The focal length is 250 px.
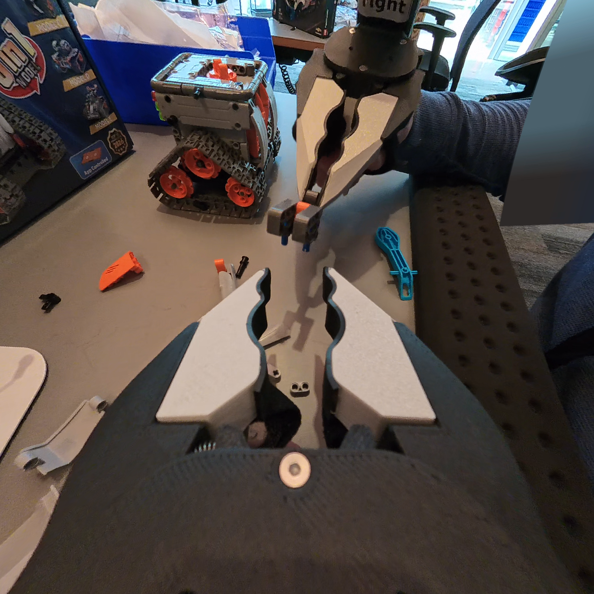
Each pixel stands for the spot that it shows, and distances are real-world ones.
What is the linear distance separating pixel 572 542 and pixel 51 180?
20.68 inches

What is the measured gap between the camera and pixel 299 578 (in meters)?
0.04

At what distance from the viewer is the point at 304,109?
0.599 ft

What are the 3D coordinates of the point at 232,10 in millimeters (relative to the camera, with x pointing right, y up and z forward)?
(-115, 513, 446)

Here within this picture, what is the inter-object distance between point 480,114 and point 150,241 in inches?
16.02

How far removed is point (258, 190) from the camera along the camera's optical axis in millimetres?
277

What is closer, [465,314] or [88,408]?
[88,408]

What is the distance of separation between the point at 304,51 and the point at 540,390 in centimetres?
173.9

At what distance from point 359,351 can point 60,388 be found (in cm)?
22.9

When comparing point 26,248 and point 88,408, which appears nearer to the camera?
point 88,408

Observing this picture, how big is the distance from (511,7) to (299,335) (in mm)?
5325

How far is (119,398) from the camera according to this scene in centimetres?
6.7

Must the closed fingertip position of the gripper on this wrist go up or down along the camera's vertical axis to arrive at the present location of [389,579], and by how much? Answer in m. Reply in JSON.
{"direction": "down", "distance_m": 0.057}

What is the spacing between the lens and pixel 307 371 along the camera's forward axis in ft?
0.67

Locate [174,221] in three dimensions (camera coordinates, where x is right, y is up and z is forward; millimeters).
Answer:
(-144, 89, 293)

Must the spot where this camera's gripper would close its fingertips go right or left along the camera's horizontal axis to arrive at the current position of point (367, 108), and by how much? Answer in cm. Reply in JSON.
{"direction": "right", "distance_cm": 5.1}

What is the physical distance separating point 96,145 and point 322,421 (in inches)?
16.37

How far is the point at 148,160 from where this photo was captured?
14.21 inches

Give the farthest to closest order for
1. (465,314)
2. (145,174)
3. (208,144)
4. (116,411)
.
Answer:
(145,174) > (208,144) > (465,314) > (116,411)

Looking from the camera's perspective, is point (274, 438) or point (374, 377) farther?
point (274, 438)

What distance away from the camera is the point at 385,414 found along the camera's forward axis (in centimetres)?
6.3

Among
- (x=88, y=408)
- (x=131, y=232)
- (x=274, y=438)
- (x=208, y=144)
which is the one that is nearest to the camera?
(x=274, y=438)

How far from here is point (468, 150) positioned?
30.4 cm

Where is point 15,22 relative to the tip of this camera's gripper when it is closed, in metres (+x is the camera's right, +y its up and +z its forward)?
(-0.254, 0.232, 0.073)

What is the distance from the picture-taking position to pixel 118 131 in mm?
339

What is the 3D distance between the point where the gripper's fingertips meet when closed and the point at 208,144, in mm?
193

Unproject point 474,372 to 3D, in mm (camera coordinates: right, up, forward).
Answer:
(134, -57, 189)
